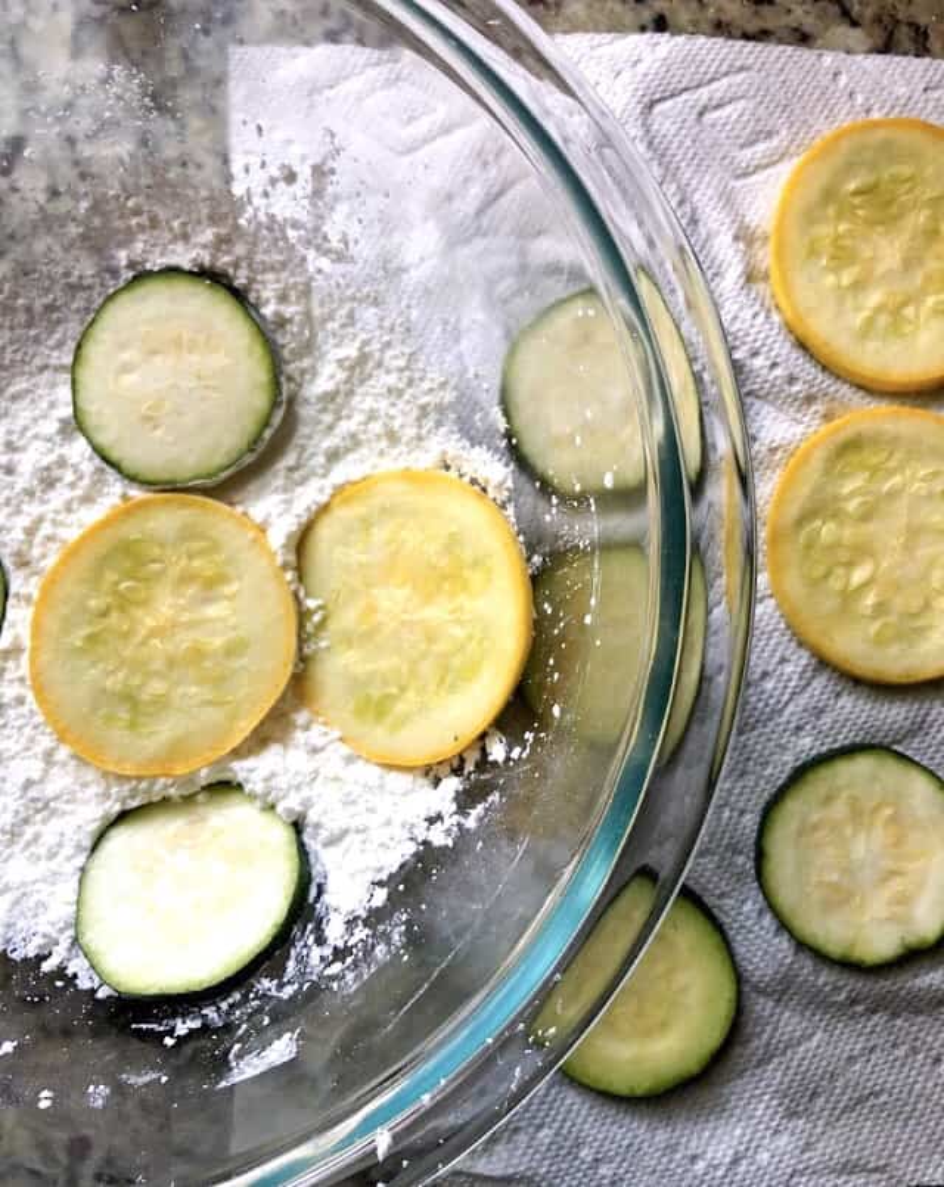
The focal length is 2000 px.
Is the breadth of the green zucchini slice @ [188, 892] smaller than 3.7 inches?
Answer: Yep.
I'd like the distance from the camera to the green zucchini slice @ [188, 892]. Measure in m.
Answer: Approx. 0.392 metres.
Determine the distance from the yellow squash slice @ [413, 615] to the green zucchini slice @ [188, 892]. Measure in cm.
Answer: Approx. 7.1 centimetres.
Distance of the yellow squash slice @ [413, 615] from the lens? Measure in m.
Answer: Approx. 0.387 metres.
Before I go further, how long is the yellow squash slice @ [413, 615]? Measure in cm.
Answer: Approx. 5.7 centimetres.
